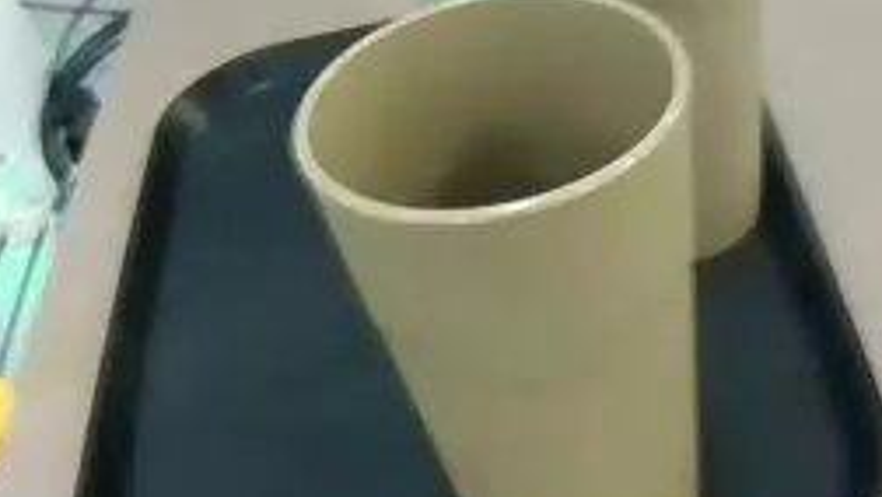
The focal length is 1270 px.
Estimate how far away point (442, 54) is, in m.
0.30
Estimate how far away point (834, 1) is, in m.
0.57
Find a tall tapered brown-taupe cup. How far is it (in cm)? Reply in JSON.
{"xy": [488, 152], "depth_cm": 31.9}
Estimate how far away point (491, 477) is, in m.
0.31
